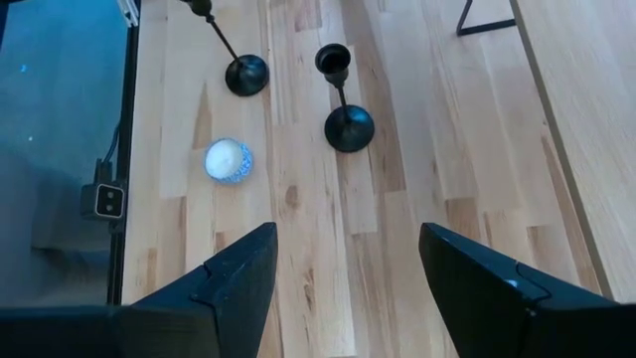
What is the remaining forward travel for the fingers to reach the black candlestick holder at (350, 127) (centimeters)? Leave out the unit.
33.6
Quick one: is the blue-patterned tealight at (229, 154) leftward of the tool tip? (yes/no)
yes
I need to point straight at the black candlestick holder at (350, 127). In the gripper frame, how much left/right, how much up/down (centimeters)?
right: 2.4, down: 3.0
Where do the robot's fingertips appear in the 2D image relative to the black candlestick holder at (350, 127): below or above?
below
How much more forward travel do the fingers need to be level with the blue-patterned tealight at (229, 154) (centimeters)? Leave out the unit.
32.8
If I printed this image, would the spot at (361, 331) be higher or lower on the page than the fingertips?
lower
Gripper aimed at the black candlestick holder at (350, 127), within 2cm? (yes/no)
no
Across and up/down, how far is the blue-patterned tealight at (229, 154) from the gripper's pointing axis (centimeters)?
left: 14.1, down: 6.5
